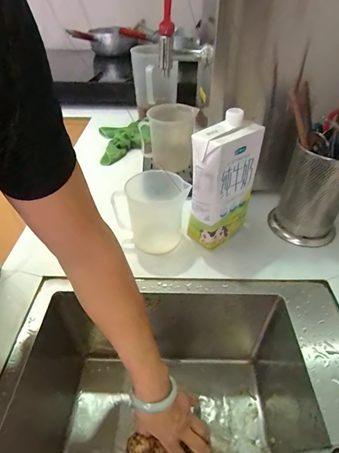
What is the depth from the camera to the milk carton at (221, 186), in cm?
46.5
